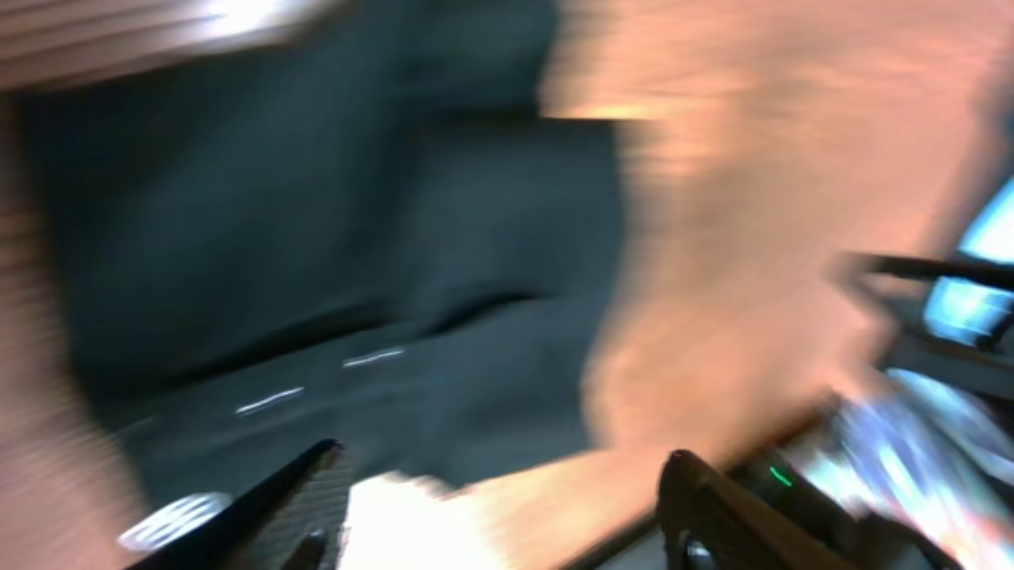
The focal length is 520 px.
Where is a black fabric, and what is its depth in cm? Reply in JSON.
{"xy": [325, 205], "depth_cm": 20.2}
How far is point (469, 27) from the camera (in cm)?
20.3
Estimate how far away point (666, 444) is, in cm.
43.1
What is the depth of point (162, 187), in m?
0.172
